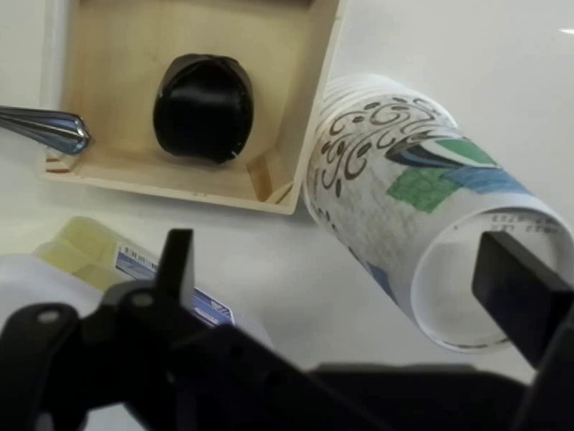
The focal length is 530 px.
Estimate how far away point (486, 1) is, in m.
0.31
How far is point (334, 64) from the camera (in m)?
0.31
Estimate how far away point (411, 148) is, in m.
0.21
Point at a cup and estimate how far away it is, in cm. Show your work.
Location: (406, 188)
Edges: (367, 270), (481, 149)
Size in the image = sqrt((481 - 367)^2 + (270 - 149)^2) = 166 px
Actual size ≈ 6.4 cm
Distance = focal length * actual size / size in the image = 530 * 6.4 / 166 = 20.4 cm
